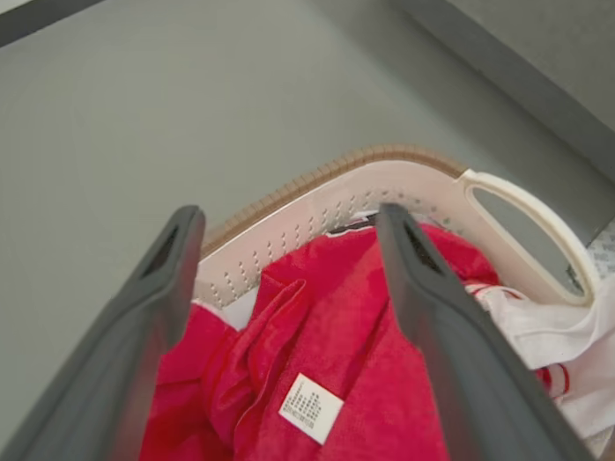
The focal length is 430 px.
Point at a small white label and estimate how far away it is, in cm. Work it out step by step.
Location: (312, 406)
Endpoints: (286, 394), (333, 423)
Apparent size = √((333 − 286)² + (423 − 394)²) = 55 px
True size ≈ 3.2 cm
Distance = focal length × true size ÷ apparent size = 430 × 3.2 ÷ 55 = 25.0 cm
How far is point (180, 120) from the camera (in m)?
0.502
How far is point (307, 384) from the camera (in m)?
0.265
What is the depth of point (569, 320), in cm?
24.9
